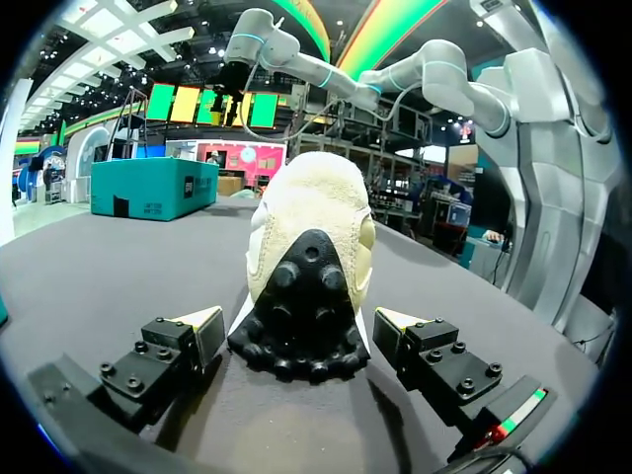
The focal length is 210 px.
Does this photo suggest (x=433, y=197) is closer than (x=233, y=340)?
No

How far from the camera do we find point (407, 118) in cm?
220.9

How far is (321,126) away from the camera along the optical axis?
8.626ft

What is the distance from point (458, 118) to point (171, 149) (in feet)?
24.143

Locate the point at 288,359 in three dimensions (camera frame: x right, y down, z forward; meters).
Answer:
(-0.010, 0.063, 0.093)

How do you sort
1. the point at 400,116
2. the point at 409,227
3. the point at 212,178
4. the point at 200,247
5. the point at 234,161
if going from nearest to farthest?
the point at 200,247 < the point at 212,178 < the point at 400,116 < the point at 409,227 < the point at 234,161

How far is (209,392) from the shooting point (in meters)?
0.078

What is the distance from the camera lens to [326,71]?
543mm

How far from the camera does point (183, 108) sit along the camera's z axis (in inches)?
155.83

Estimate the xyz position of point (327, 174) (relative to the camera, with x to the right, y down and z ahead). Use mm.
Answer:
(8, -28, 91)

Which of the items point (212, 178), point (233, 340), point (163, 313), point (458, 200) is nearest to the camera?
point (233, 340)

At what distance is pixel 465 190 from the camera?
11.705 ft

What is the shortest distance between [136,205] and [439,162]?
5548 millimetres

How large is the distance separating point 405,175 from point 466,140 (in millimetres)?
2678

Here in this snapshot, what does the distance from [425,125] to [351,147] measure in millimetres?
1157

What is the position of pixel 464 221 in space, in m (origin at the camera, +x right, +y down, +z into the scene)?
(3.407, -0.326, 3.664)

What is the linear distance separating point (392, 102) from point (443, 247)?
10.162 ft

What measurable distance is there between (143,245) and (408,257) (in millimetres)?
452

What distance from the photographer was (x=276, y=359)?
3.65 inches

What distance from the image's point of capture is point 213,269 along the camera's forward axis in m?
0.222

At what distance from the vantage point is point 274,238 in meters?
0.090

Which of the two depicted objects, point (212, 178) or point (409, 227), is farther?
point (409, 227)
